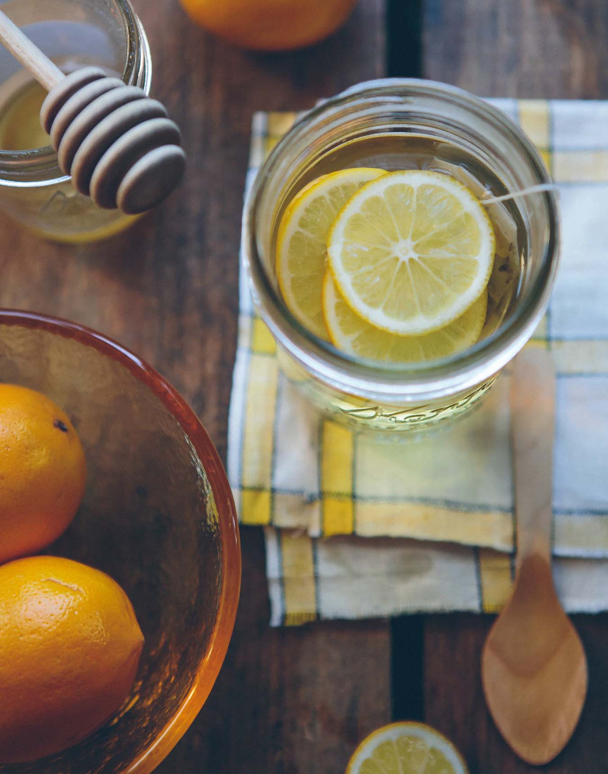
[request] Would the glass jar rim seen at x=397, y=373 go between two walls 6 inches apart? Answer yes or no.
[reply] Yes
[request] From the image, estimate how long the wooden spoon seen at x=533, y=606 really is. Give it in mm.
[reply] 132 millimetres
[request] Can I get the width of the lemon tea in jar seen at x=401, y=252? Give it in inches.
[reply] 3 inches
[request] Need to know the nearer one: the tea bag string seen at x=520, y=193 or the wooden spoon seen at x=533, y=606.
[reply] The tea bag string
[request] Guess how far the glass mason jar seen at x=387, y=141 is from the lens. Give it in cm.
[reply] 31 centimetres
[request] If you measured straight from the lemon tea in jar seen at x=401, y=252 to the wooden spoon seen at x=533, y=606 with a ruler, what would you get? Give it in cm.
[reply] 13 centimetres
